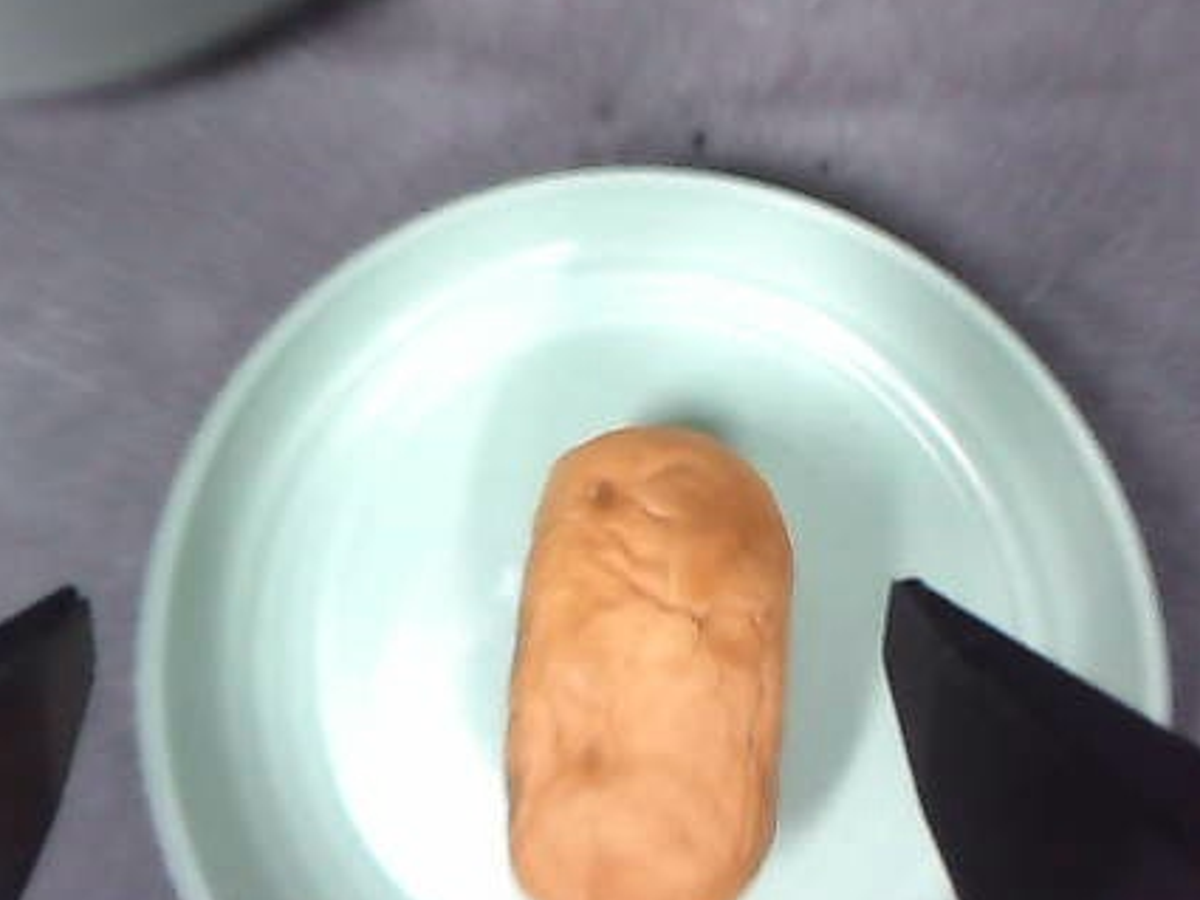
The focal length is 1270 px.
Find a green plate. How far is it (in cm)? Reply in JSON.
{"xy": [343, 537], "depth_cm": 28.6}
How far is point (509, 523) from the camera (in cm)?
27.9
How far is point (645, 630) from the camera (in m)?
0.223
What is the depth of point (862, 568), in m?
0.261
